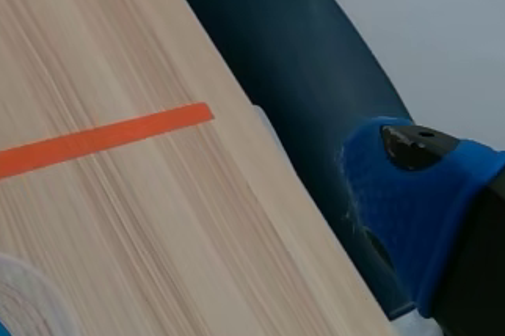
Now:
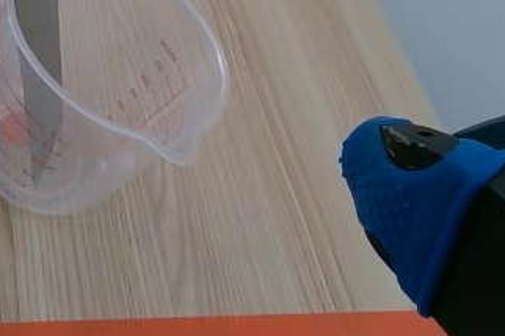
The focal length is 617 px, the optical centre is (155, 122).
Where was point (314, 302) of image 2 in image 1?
[61, 128]
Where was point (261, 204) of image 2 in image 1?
[11, 70]
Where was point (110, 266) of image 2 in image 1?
out of view
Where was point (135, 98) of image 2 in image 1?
out of view
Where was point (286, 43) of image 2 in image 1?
out of view
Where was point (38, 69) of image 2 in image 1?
out of view
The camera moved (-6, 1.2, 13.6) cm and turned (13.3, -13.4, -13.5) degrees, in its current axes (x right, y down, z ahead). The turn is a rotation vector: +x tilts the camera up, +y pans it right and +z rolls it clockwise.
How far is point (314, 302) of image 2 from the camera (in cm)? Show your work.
Match in image 1: (61, 128)
Lens distortion: small
With the camera's turn undone = (61, 128) rotated by (-13.3, 13.4, 13.5) degrees = (189, 267)
Parallax in x = 189 - 314 = -125 px
Pixels from centre = 189 - 155 = 34 px
Depth = (focal length · move right - pixels from centre · move ahead) / parallax = (617 · (-6) - 34 · 13.6) / (-125) = (-3702 - 462.4) / (-125) = -4164.4 / (-125) = 33.3 cm
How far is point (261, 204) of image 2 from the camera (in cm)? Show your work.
Match in image 1: (11, 70)
Lens distortion: small
With the camera's turn undone = (11, 70) rotated by (-13.3, 13.4, 13.5) degrees = (156, 198)
Parallax in x = 156 - 261 = -105 px
Pixels from centre = 156 - 155 = 1 px
Depth = (focal length · move right - pixels from centre · move ahead) / parallax = (617 · (-6) - 1 · 13.6) / (-105) = (-3702 - 13.6) / (-105) = -3715.6 / (-105) = 35.4 cm
